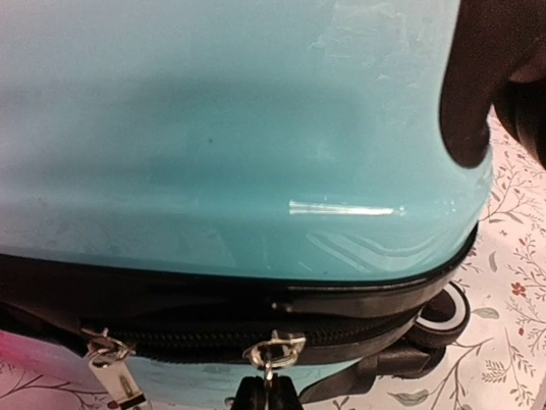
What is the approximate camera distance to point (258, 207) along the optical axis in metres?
0.067

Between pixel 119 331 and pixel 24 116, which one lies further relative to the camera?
pixel 119 331

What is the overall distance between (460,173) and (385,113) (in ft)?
0.082

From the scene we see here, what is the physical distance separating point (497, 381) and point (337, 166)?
0.235 meters

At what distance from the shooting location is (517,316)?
0.235 metres

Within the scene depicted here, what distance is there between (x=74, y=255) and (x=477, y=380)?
0.248 m

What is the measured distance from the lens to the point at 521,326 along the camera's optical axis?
0.227 meters

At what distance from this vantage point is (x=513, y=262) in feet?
0.940

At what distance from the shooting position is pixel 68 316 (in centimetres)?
8.0

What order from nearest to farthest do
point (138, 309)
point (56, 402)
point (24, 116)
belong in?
point (24, 116) < point (138, 309) < point (56, 402)

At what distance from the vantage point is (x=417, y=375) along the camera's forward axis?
188 mm

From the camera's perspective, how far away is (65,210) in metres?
0.067

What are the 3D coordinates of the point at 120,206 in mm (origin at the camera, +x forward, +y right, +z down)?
(67, -31, 0)

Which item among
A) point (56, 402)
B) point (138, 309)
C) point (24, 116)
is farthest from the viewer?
point (56, 402)

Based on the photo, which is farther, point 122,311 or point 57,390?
point 57,390

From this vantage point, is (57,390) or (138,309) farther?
(57,390)

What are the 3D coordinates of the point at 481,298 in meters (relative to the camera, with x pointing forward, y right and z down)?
(0.250, 0.176, 0.077)

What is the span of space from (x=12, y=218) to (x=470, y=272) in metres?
0.320

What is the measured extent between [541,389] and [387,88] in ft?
0.892

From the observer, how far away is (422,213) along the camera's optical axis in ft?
0.229

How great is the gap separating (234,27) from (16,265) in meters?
0.078

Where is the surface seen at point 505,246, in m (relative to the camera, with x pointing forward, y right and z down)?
(0.305, 0.242, 0.041)

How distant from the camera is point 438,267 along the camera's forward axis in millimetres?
82
